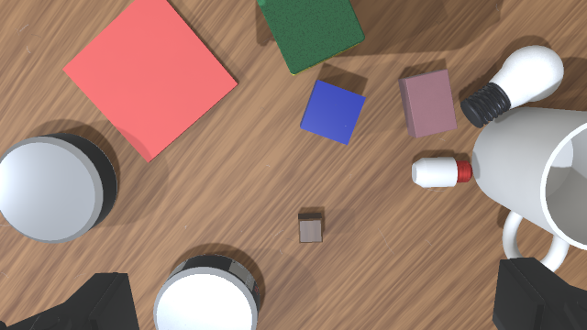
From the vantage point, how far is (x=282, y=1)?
0.29m

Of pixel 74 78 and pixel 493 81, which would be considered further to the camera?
pixel 74 78

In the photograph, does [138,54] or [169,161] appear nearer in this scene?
[138,54]

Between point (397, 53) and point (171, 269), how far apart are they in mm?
264

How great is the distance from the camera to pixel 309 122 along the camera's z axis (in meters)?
0.31

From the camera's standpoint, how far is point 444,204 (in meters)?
0.36

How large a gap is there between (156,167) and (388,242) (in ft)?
0.68

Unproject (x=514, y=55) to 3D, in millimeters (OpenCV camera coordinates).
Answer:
(163, -81, 312)

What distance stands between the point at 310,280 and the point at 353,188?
90 millimetres

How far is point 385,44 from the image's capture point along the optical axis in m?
0.33

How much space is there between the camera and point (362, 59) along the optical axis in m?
0.34

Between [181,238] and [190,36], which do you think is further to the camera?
[181,238]

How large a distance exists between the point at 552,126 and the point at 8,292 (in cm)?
45.2

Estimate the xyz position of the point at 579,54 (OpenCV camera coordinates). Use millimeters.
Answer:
(226, -87, 335)

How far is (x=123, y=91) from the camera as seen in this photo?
1.105 feet

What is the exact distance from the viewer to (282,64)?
0.34 m

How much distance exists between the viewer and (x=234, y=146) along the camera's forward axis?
0.35 m

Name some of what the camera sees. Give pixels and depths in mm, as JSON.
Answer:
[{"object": "sponge", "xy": [312, 29], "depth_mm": 294}, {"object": "mug", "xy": [523, 171], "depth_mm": 271}, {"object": "plug", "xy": [440, 171], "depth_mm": 329}, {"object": "cube", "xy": [332, 112], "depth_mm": 308}, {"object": "block", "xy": [310, 227], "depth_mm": 343}, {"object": "can", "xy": [208, 296], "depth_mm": 337}]
